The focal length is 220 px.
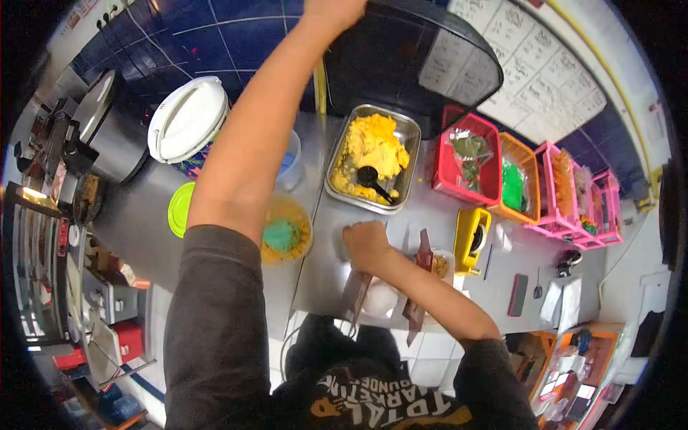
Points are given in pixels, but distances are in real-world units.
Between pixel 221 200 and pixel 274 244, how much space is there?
365 mm

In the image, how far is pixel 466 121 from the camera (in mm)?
610

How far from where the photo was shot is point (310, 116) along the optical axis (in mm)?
743

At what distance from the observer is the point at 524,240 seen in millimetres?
584

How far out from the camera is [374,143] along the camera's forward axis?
0.58 meters

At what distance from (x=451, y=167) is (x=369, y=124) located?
0.29 m

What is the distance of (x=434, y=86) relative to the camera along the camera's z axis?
504 millimetres

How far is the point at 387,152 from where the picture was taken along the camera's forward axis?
0.58 metres

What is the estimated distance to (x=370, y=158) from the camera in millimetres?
593

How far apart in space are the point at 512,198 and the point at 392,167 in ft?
1.47

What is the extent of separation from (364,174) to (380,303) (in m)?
0.34

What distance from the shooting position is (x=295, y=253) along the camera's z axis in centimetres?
56.9

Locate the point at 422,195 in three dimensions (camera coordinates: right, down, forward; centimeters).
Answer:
(25.1, -5.6, 63.1)

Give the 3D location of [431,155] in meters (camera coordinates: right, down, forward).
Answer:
(0.296, -0.189, 0.642)

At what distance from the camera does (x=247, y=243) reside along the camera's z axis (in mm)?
169

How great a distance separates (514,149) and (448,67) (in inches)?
15.94

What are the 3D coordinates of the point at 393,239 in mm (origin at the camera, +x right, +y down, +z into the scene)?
(153, 71, 606)
